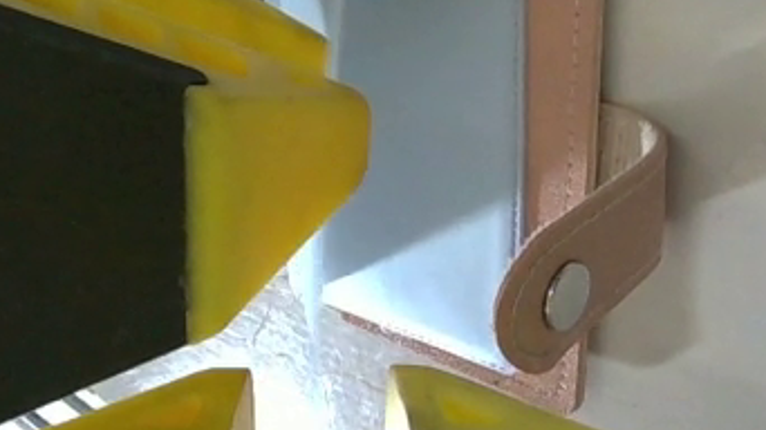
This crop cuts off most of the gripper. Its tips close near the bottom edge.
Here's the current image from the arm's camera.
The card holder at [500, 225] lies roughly 7.5 cm from the fingertips.
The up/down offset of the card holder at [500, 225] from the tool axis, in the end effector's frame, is 2.0 cm down.
